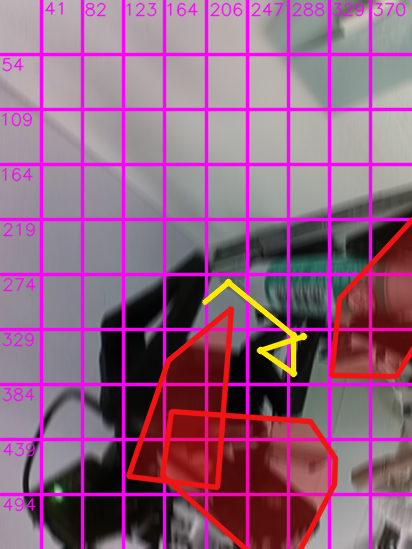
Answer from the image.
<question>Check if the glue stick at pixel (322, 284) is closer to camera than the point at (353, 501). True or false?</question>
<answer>true</answer>
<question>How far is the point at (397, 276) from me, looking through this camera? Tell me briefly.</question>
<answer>Approximately 74 millimetres.</answer>
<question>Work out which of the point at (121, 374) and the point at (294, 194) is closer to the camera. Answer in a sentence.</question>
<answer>The point at (121, 374) is closer.</answer>
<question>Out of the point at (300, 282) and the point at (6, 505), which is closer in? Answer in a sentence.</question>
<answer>The nearer one is the point at (300, 282).</answer>
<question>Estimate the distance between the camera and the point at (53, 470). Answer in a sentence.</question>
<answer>It's 416 millimetres away.</answer>
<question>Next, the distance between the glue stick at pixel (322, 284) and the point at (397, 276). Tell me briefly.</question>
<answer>Roughly 24 millimetres.</answer>
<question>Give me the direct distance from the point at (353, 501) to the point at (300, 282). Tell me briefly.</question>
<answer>Close to 2301 millimetres.</answer>
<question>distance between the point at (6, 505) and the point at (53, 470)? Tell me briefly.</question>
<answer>Estimated: 113 millimetres.</answer>
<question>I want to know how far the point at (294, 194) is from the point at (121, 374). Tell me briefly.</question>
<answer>Close to 427 millimetres.</answer>
